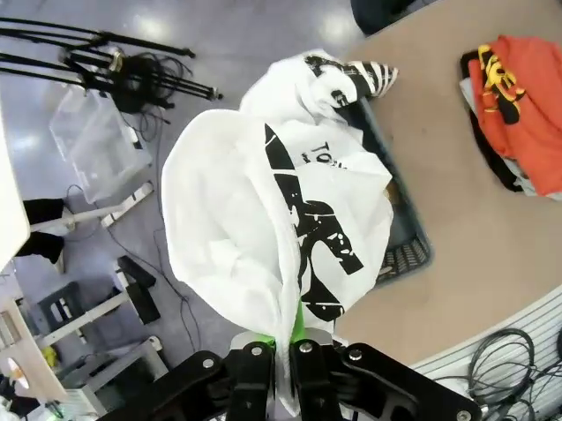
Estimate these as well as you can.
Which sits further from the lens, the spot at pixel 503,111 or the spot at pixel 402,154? spot at pixel 402,154
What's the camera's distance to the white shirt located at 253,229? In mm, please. 129
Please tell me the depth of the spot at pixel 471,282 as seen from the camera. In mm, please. 513
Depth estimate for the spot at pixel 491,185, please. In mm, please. 475
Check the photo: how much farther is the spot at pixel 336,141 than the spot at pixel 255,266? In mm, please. 139
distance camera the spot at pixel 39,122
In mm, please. 2021
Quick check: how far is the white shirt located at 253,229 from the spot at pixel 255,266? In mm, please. 15
